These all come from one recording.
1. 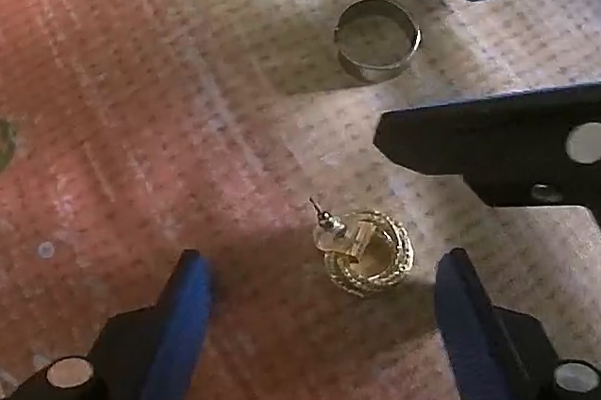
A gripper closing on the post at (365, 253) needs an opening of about 0.8 inches.
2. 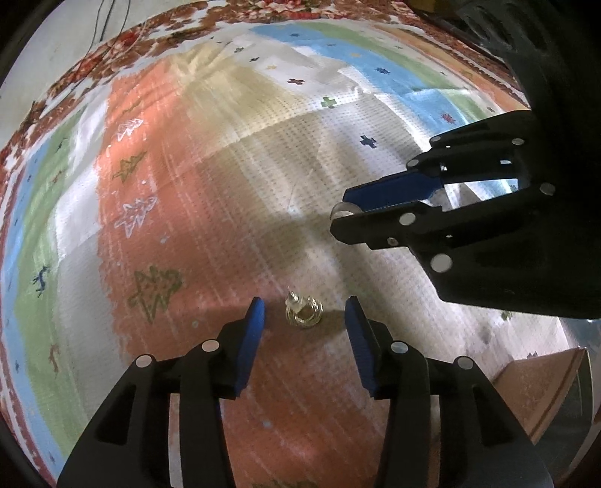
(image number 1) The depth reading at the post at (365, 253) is 4.8 inches.
